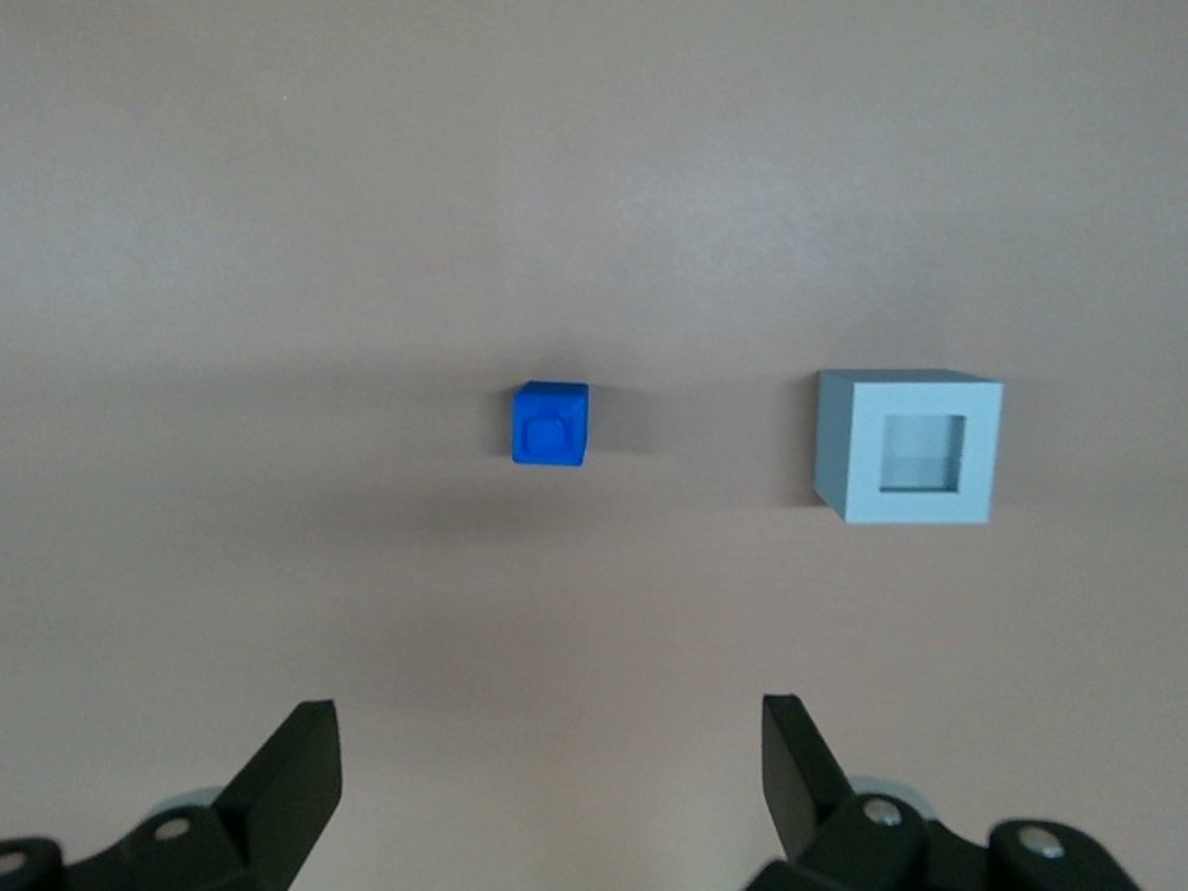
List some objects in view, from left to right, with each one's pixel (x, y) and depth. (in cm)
blue cube: [550, 420]; 45.0 cm
light blue box: [895, 446]; 45.2 cm

